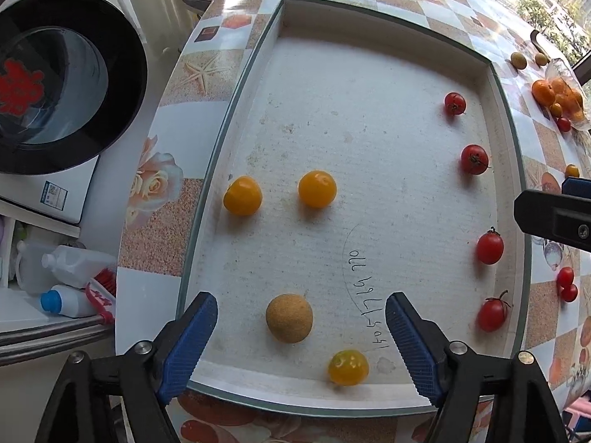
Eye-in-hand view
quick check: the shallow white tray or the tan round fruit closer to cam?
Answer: the tan round fruit
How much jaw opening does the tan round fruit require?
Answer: 0.023 meters
